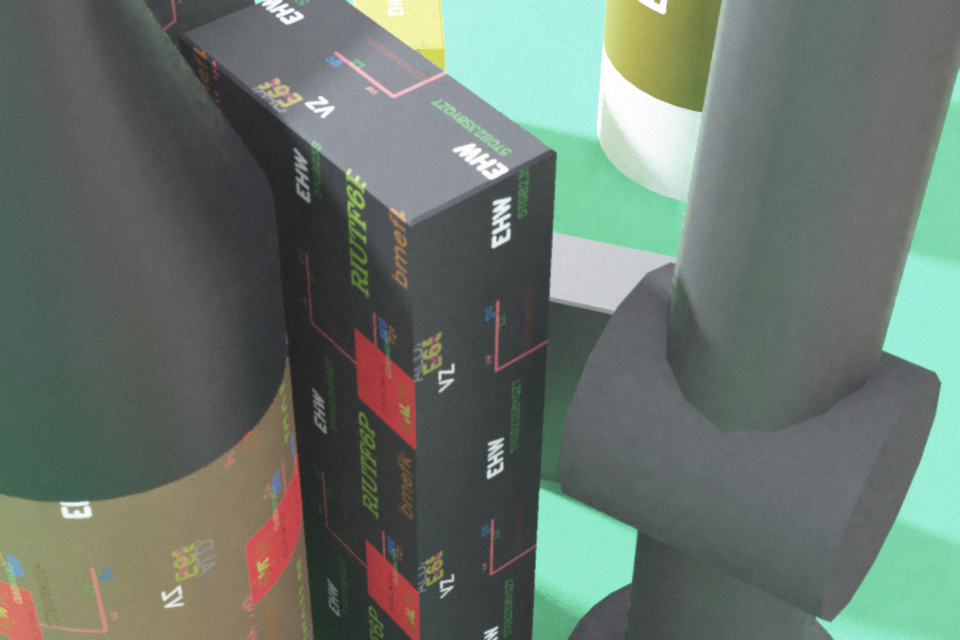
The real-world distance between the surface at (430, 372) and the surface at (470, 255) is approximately 0.03 m.
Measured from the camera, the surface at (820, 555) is 0.34 m away.
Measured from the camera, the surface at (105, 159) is 0.29 m away.
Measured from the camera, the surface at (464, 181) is 0.34 m away.
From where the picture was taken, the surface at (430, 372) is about 0.36 m away.
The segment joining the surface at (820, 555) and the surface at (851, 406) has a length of 0.03 m.
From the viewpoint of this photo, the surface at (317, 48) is 0.37 m away.
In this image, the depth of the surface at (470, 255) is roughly 0.35 m.
